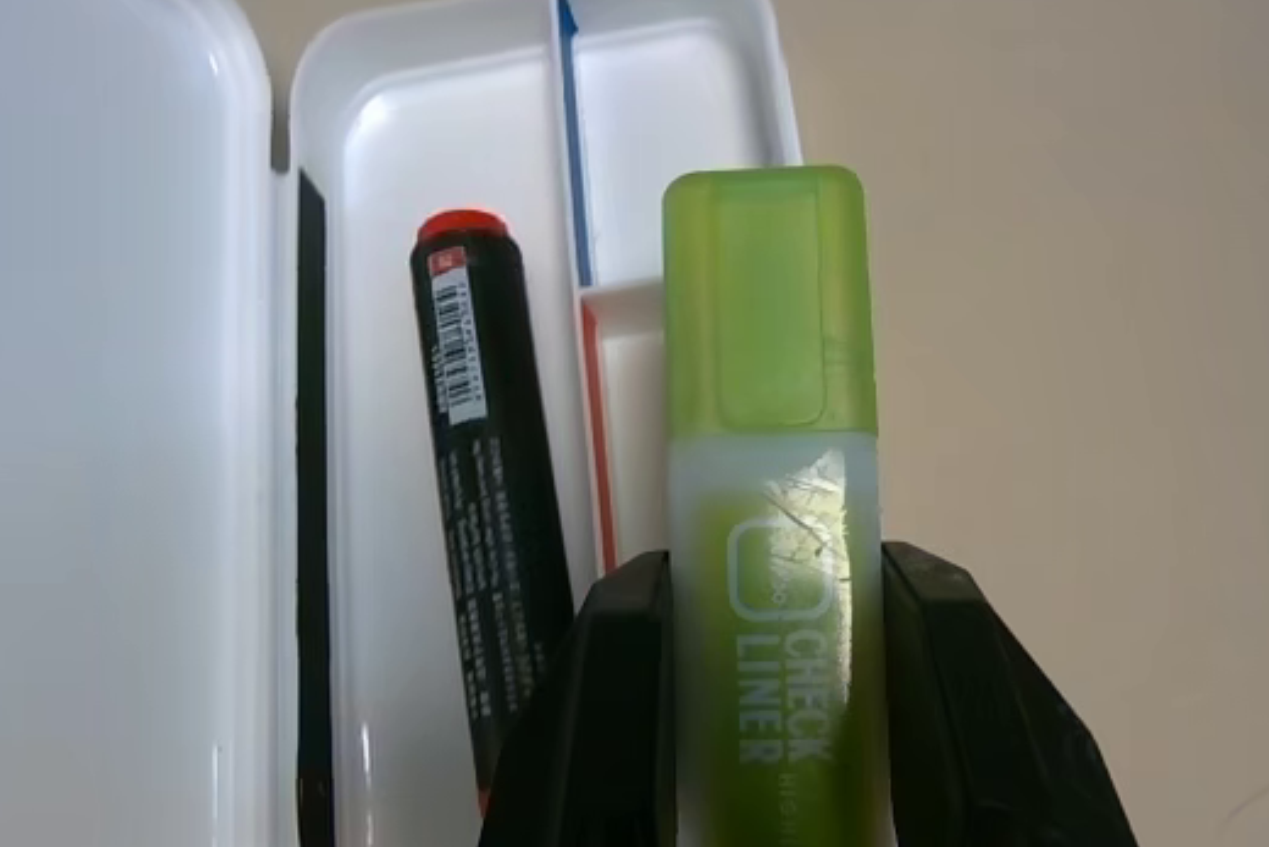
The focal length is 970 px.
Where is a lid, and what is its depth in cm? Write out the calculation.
Pixel: (762, 245)
Edge pixels: (668, 305), (868, 298)
Span in pixels = sqrt((868 - 668)^2 + (305 - 298)^2) = 200 px
Actual span: about 2.3 cm
Distance from the camera = focal length * actual span / span in pixels = 970 * 2.3 / 200 = 11.2 cm
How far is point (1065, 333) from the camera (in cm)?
15.9
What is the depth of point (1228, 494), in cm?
15.0
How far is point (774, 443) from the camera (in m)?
0.104
